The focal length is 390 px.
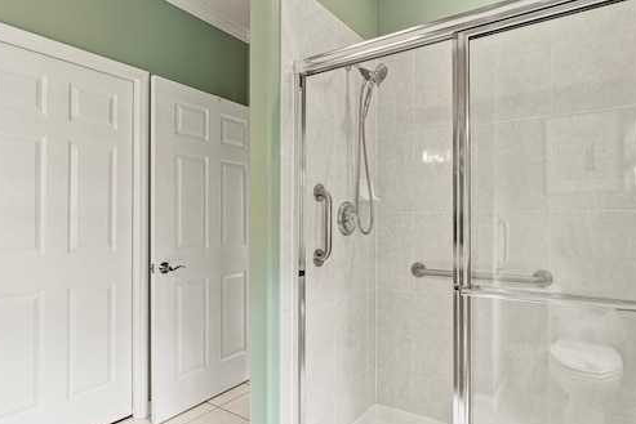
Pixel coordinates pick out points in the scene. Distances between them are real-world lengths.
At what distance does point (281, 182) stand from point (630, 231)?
1.29 metres

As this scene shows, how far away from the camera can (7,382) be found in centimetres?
189

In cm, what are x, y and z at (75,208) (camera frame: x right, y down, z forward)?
(-127, -2, 212)

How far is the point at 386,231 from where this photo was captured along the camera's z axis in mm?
2076

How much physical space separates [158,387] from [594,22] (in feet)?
8.82

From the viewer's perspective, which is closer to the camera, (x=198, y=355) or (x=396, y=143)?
(x=396, y=143)

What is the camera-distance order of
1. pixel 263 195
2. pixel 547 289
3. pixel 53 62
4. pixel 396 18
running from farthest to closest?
pixel 396 18 → pixel 53 62 → pixel 263 195 → pixel 547 289

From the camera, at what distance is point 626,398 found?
134cm

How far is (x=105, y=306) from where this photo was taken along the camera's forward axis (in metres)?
2.25

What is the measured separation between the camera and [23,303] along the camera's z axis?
194 centimetres

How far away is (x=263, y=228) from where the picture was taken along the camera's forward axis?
1.68 meters

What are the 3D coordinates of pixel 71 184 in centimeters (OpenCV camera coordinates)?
(-128, -14, 210)

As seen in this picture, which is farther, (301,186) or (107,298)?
(107,298)

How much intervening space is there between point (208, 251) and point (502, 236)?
1.86m

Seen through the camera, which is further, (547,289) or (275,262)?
(275,262)

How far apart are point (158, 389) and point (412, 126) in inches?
82.0

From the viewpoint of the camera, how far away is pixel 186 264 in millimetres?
2488

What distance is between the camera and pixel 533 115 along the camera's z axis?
1.39 meters

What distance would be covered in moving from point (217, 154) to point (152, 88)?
56cm

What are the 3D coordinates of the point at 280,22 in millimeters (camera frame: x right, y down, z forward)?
(-158, -818, 1700)

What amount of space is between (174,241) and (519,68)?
2.04 metres

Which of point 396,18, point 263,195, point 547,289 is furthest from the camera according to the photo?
point 396,18

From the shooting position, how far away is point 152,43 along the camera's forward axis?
8.05ft
